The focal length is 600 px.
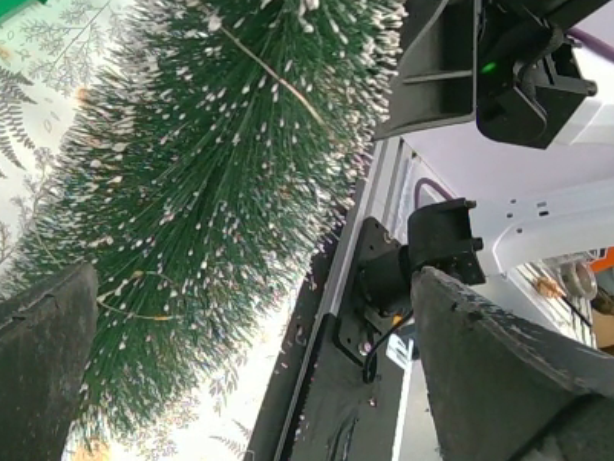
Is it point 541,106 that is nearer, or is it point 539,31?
point 539,31

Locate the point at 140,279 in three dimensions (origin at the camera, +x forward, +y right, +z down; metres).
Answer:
(0.192, -0.055, 0.016)

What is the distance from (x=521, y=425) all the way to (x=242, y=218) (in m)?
0.096

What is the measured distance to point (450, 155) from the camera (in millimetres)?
932

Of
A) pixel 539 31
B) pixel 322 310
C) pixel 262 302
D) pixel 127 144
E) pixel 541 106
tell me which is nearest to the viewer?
pixel 127 144

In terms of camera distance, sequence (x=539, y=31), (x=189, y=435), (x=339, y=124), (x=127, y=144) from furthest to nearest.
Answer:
(x=189, y=435) → (x=539, y=31) → (x=127, y=144) → (x=339, y=124)

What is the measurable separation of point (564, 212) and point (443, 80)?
32.3cm

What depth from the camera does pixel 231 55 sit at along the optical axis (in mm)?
125

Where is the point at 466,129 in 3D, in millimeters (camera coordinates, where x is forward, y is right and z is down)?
(897, 234, -150)

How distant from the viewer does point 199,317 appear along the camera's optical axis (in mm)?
207

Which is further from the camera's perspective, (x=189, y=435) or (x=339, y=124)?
(x=189, y=435)

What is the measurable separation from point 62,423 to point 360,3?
0.339 feet

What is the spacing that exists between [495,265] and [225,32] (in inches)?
20.53

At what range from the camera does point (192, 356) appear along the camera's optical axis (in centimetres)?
23.0

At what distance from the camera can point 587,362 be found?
0.296 feet

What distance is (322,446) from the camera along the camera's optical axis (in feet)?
1.813

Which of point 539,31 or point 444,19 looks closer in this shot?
point 444,19

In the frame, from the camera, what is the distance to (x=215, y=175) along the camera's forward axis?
15.6 cm

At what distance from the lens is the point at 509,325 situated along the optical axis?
105 millimetres

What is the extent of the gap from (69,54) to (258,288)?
426 millimetres

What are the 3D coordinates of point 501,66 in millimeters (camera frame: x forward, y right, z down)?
(400, 128, -108)

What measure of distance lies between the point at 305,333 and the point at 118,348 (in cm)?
39.9

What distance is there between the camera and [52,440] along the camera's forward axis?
0.116 m
